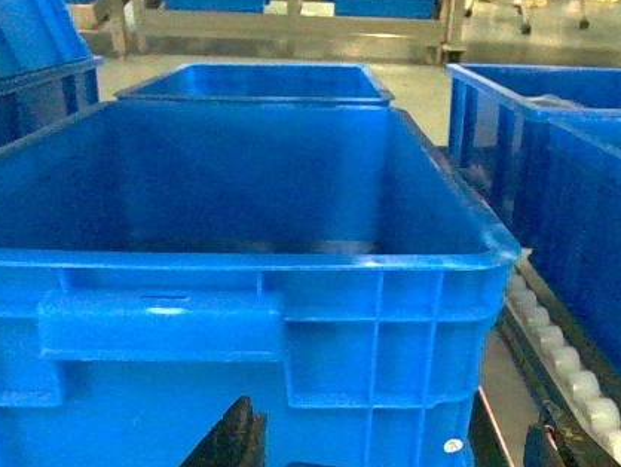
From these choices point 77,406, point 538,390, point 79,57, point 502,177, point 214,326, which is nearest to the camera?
point 214,326

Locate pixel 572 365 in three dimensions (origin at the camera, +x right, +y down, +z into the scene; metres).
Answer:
(0.220, 0.111, 0.486)

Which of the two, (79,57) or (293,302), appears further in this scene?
(79,57)

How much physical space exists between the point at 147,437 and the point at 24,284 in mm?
97

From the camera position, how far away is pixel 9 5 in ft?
2.704

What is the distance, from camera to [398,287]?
10.41 inches

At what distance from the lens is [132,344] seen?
25.9cm

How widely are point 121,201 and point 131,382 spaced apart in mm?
407

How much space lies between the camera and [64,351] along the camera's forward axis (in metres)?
0.261

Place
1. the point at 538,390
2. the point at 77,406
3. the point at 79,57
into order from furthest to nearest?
the point at 79,57
the point at 538,390
the point at 77,406

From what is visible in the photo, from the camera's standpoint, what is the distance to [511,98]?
0.724m

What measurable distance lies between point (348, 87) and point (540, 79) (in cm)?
33.8

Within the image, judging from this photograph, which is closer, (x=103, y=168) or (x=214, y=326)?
(x=214, y=326)

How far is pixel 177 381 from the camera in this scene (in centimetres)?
28.6

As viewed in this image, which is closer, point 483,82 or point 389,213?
point 389,213

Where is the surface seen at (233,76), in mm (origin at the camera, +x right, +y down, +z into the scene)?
(-130, -268, 1057)

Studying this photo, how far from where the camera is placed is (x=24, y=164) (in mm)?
455

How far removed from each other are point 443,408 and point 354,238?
0.398 meters

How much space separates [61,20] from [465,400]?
2.945 feet

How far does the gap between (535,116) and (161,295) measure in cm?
51.2

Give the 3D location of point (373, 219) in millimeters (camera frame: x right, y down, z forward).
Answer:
(70, -15, 669)

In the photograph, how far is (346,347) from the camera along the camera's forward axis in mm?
278

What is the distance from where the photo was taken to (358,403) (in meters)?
0.285
